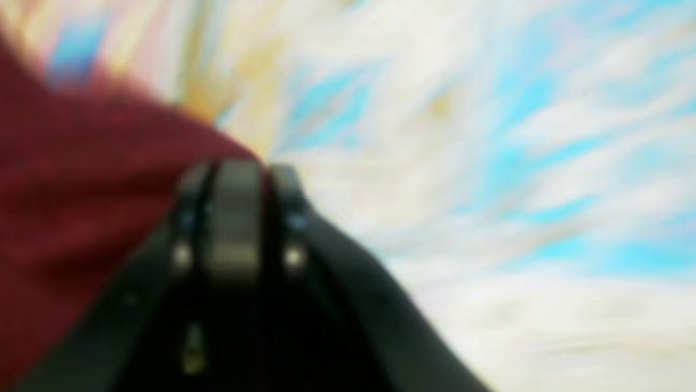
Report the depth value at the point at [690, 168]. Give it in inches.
8.1
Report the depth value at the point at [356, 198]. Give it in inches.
7.4
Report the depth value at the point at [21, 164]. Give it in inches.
5.9
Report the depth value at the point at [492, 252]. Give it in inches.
7.6
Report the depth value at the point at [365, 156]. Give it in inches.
7.5
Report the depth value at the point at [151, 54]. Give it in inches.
7.1
